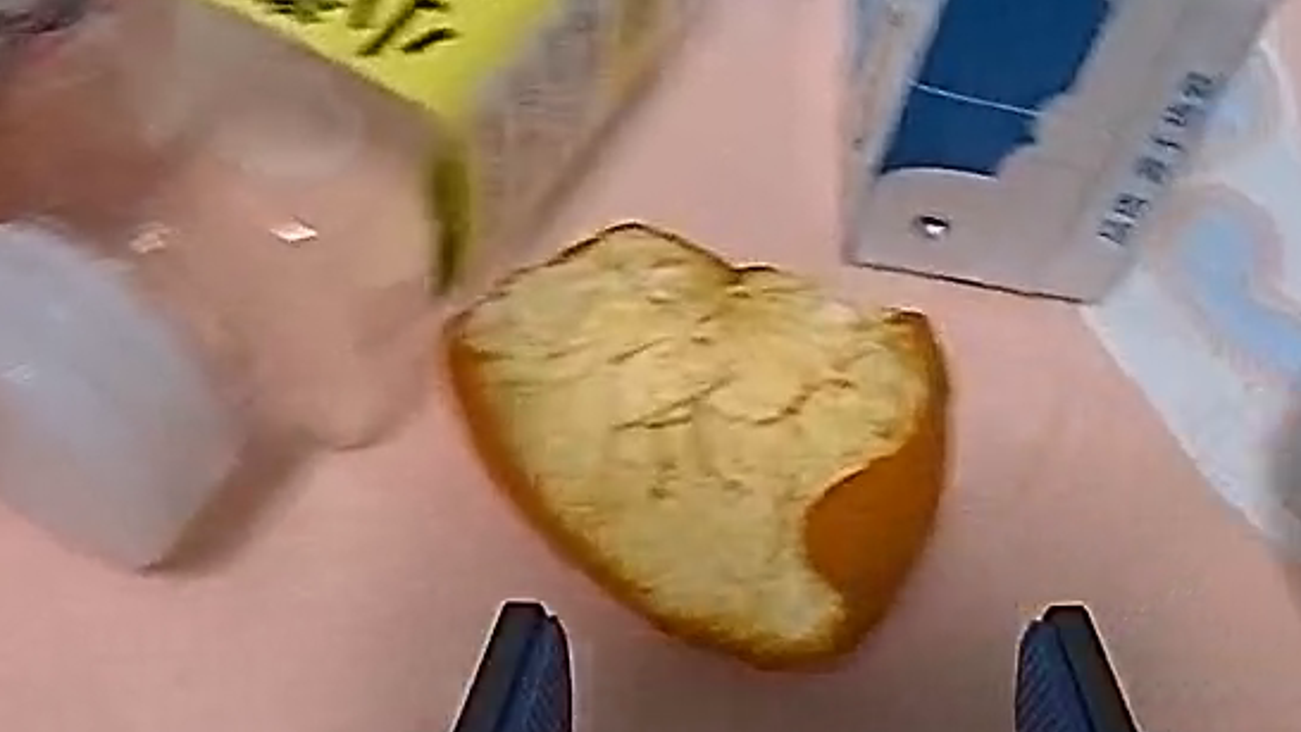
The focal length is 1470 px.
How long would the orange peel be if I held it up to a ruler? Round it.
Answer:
Around 0.06 m
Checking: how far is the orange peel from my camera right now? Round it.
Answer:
Around 0.16 m
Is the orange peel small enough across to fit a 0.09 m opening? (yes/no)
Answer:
Yes
